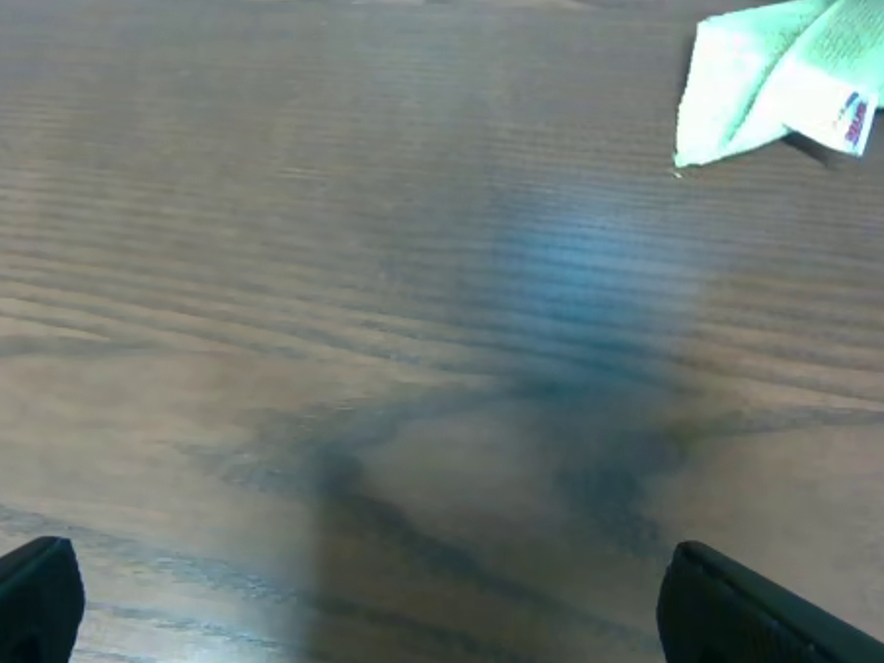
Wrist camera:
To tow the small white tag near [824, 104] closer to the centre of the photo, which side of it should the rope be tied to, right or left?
left
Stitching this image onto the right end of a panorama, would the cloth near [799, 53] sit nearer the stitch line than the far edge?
no
